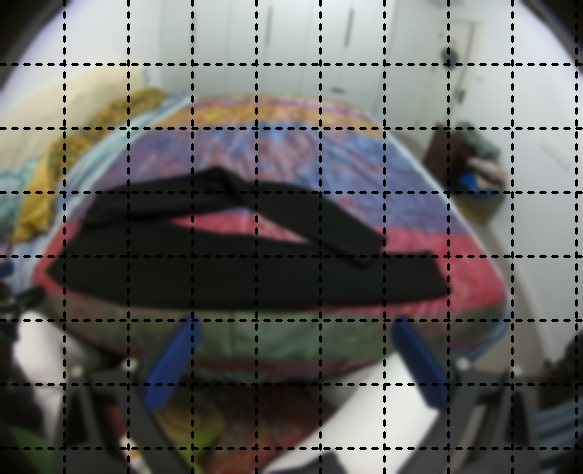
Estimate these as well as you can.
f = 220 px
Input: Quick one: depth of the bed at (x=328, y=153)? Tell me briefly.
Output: 73.2 cm, roughly.
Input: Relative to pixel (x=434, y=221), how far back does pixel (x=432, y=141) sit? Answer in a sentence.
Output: My estimate is 107.6 cm.
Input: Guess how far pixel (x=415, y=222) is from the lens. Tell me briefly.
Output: Approximately 53.5 cm.
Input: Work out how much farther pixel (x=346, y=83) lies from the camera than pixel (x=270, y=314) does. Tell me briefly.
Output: Something like 150.8 cm.
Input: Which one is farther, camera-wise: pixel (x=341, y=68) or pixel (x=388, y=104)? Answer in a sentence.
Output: Pixel (x=388, y=104), it's more distant.
